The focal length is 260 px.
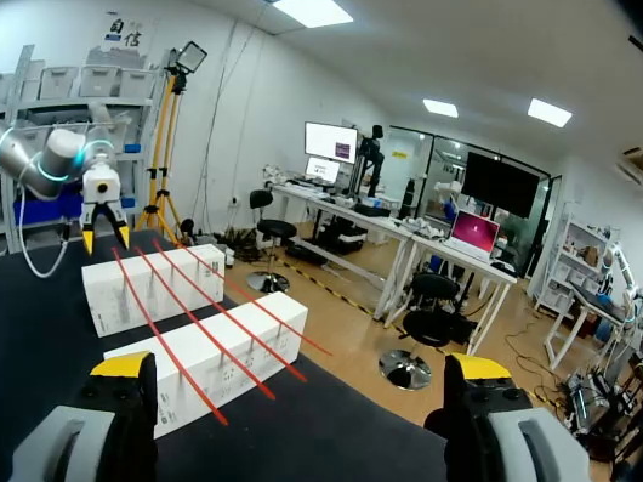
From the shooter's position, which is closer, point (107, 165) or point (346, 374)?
point (107, 165)

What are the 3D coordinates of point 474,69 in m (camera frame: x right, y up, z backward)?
(1.777, 1.921, -2.015)

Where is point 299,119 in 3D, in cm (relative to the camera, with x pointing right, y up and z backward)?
(-29.4, 172.8, -335.0)

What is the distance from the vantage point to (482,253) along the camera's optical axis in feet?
5.25

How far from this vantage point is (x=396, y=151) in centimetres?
547.6

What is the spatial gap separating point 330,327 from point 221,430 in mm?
1591

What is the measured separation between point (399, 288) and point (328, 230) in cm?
161.5

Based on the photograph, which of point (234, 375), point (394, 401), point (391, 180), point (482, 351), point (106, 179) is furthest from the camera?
point (391, 180)

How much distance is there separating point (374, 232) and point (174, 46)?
3.70 metres

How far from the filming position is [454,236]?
177.5 centimetres

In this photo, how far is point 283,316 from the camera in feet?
1.10

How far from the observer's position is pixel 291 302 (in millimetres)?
370

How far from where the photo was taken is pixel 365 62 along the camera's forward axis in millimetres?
2920

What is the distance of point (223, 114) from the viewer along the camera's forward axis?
2409 mm

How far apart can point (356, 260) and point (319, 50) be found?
2.90m

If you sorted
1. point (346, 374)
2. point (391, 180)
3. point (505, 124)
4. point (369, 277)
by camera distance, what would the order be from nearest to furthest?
point (346, 374) < point (369, 277) < point (505, 124) < point (391, 180)

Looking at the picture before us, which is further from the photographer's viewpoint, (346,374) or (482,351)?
(482,351)

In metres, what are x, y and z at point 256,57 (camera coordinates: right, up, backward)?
(-0.722, 2.198, -2.413)

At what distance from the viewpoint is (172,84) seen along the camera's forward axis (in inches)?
54.57

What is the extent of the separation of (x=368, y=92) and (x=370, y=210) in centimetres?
362.4

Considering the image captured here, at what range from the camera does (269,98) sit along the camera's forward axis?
9.278ft

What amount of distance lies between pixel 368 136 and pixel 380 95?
3.171 feet

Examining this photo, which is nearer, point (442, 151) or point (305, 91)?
point (305, 91)
